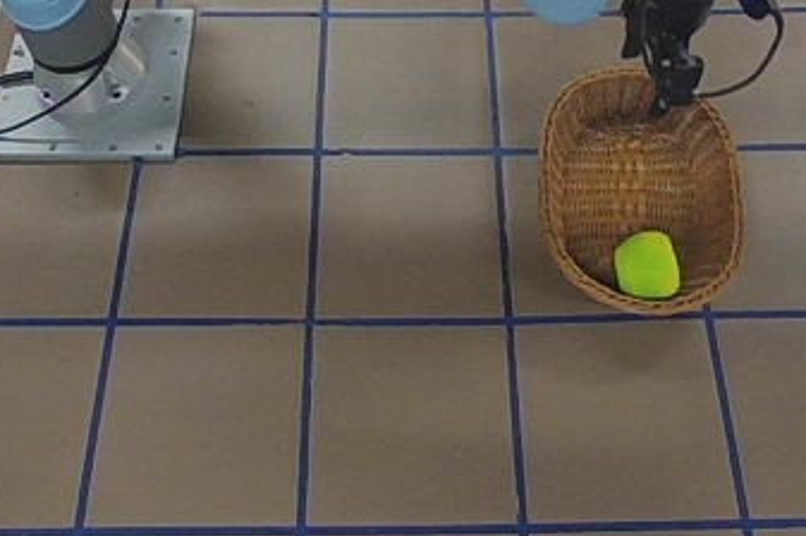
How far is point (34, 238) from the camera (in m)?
1.121
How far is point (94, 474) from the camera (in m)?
0.978
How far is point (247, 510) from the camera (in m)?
0.957
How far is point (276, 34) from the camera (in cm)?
128.5
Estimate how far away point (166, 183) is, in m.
1.162
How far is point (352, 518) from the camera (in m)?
0.953
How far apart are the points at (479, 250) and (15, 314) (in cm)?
57.2
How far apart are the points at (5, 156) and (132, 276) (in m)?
0.261
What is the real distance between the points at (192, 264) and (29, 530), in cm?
34.4
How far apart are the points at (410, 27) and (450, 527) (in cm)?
69.1
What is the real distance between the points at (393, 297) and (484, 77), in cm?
35.8
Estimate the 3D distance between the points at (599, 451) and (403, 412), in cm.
22.3
